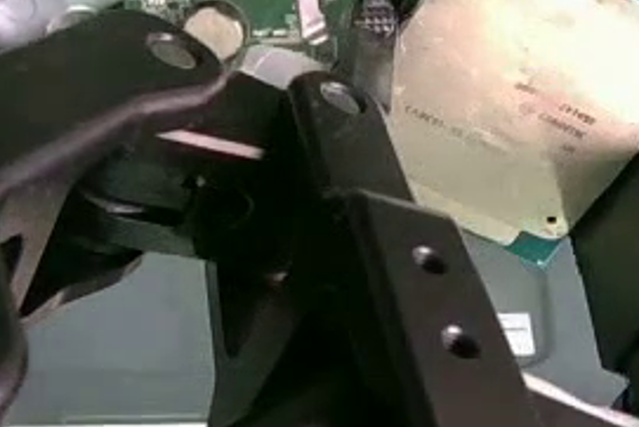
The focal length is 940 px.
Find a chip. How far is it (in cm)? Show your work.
Pixel: (552, 90)
Endpoints: (399, 19), (635, 152)
Apparent size = √((635 − 399)² + (152 − 19)²) = 271 px
True size ≈ 4.4 cm
Depth = focal length × true size / apparent size = 940 × 4.4 / 271 = 15.3 cm
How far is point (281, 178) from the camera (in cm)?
11.0
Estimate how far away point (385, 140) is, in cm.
11.4
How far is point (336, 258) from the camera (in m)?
0.092
